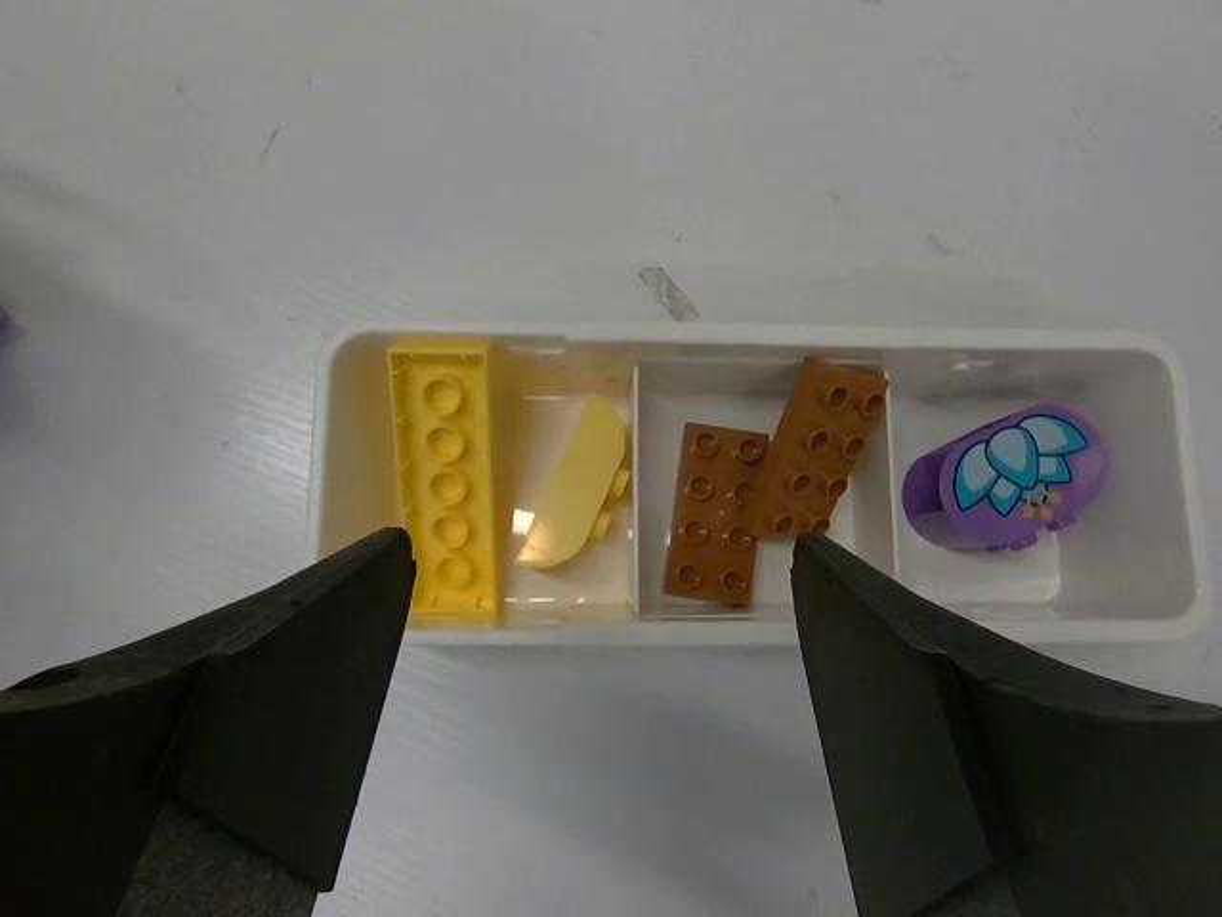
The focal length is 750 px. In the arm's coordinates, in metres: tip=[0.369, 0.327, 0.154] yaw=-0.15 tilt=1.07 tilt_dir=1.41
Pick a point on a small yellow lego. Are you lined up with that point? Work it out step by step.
Small yellow lego: at (587, 482)
Going straight down, the gripper lands at: (607, 575)
Error right in the image ≈ -0.007 m
Error up in the image ≈ 0.028 m
Image right, in the arm's axes = (cos(yaw), sin(yaw)) = (cos(-0.15), sin(-0.15)) = (0.989, -0.149)
Image up, in the arm's axes = (-sin(yaw), cos(yaw)) = (0.149, 0.989)
Move = error right × image right + error up × image up = -0.007 × (0.989, -0.149) + 0.028 × (0.149, 0.989) = (-0.003, 0.029) m
New position = tip + move = (0.369, 0.327) + (-0.003, 0.029) = (0.366, 0.356) m
Distance to move = √((-0.003)² + 0.029²) = 0.029 m
Lined up (within 0.02 m)? 0.029 ≥ 0.02, so no
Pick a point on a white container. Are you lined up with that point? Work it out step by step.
White container: at (1121, 574)
Going straight down, the gripper lands at: (607, 575)
Error right in the image ≈ 0.177 m
Error up in the image ≈ -0.001 m
Image right, in the arm's axes = (cos(yaw), sin(yaw)) = (cos(-0.15), sin(-0.15)) = (0.989, -0.149)
Image up, in the arm's axes = (-sin(yaw), cos(yaw)) = (0.149, 0.989)
Move = error right × image right + error up × image up = 0.177 × (0.989, -0.149) + (-0.001) × (0.149, 0.989) = (0.175, -0.027) m
New position = tip + move = (0.369, 0.327) + (0.175, -0.027) = (0.544, 0.300) m
Distance to move = √(0.175² + (-0.027)²) = 0.177 m
Lined up (within 0.02 m)? 0.177 ≥ 0.02, so no
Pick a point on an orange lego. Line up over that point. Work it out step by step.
Orange lego: at (833, 405)
Going straight down, the gripper lands at: (607, 575)
Error right in the image ≈ 0.073 m
Error up in the image ≈ 0.052 m
Image right, in the arm's axes = (cos(yaw), sin(yaw)) = (cos(-0.15), sin(-0.15)) = (0.989, -0.149)
Image up, in the arm's axes = (-sin(yaw), cos(yaw)) = (0.149, 0.989)
Move = error right × image right + error up × image up = 0.073 × (0.989, -0.149) + 0.052 × (0.149, 0.989) = (0.080, 0.041) m
New position = tip + move = (0.369, 0.327) + (0.080, 0.041) = (0.449, 0.368) m
Distance to move = √(0.080² + 0.041²) = 0.090 m
Already lined up (within 0.02 m)? 0.090 ≥ 0.02, so no
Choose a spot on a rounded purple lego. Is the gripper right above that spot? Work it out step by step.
Rounded purple lego: at (1016, 478)
Going straight down, the gripper lands at: (607, 575)
Error right in the image ≈ 0.141 m
Error up in the image ≈ 0.031 m
Image right, in the arm's axes = (cos(yaw), sin(yaw)) = (cos(-0.15), sin(-0.15)) = (0.989, -0.149)
Image up, in the arm's axes = (-sin(yaw), cos(yaw)) = (0.149, 0.989)
Move = error right × image right + error up × image up = 0.141 × (0.989, -0.149) + 0.031 × (0.149, 0.989) = (0.144, 0.010) m
New position = tip + move = (0.369, 0.327) + (0.144, 0.010) = (0.513, 0.337) m
Distance to move = √(0.144² + 0.010²) = 0.144 m
Lined up (within 0.02 m)? 0.144 ≥ 0.02, so no
